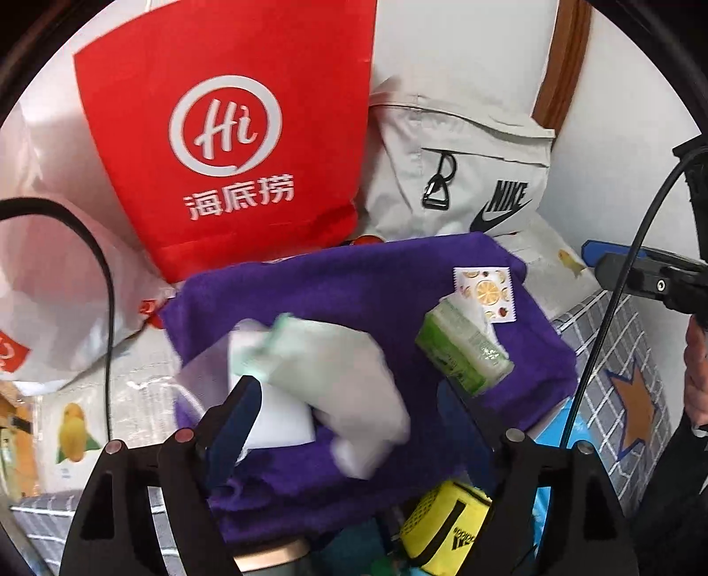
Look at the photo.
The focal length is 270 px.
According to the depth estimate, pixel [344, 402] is 14.1 cm from the camera.
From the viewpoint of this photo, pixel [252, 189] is 20.4 cm away.
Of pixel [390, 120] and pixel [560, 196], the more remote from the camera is pixel [560, 196].
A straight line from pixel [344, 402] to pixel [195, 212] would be 19.9 cm long.
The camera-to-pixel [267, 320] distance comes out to 23.4 cm.
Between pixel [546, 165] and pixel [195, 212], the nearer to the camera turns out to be pixel [195, 212].
